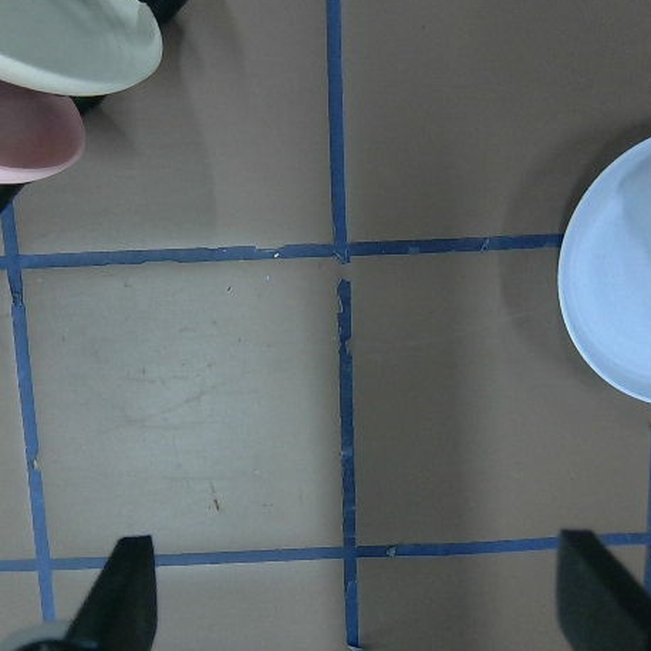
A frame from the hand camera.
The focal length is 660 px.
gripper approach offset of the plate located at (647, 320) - 336 mm
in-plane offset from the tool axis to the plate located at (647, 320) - 244 mm right and 14 mm up
